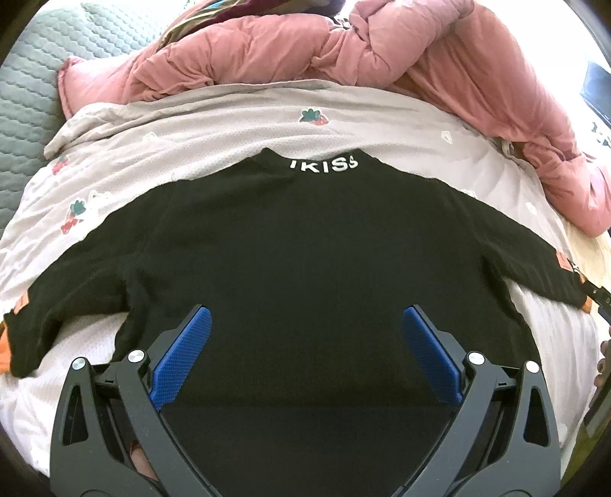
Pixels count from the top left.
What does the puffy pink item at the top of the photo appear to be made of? Soft, padded fabric
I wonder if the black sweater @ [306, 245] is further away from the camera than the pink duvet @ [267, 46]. Nope
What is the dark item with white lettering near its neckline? It is a black long-sleeved top, such as a sweater.
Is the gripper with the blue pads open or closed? The gripper is open, as its two jaws are spread apart.
